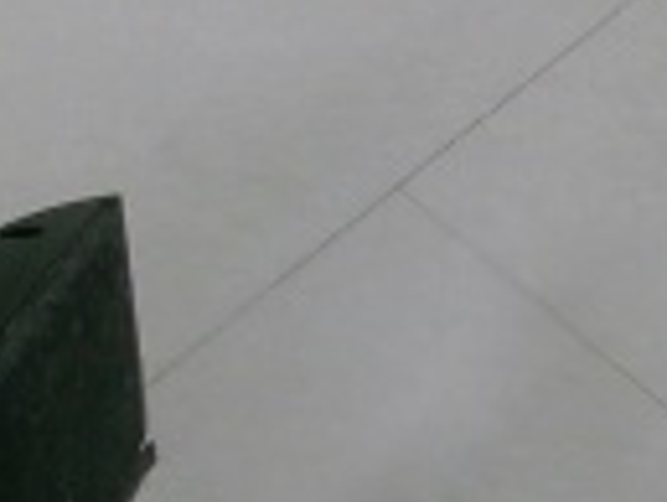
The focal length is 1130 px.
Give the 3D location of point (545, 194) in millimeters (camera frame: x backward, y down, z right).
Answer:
(-168, -8, 32)

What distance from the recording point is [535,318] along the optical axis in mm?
156

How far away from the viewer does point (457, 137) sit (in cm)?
17.5

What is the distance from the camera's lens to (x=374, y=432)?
14.7 cm

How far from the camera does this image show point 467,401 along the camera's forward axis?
14.9 cm

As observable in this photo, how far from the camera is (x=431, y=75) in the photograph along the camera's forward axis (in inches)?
7.17

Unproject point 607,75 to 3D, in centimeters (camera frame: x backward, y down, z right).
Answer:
(-18.1, -2.8, 4.4)

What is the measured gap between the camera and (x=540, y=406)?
148 millimetres

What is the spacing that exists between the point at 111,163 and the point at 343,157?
35mm

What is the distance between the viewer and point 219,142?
176 millimetres

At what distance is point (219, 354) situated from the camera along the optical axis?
0.508 ft

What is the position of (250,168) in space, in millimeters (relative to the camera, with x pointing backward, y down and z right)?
(-173, -12, -12)

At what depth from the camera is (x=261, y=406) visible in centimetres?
15.0

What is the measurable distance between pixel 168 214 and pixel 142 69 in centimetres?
2.9
